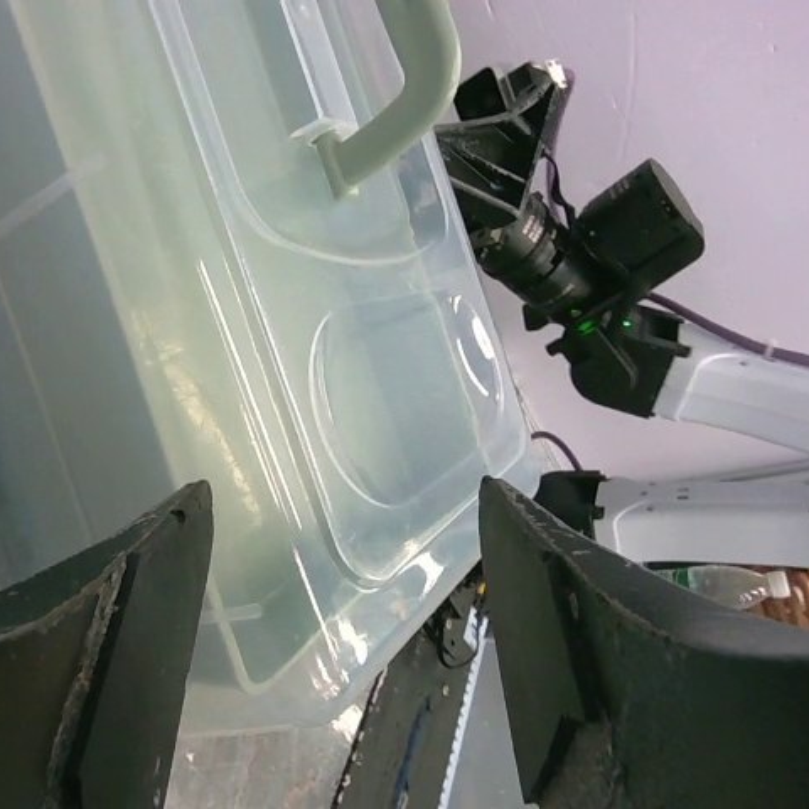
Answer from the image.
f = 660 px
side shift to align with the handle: 22 millimetres to the right.
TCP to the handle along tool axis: 124 millimetres.
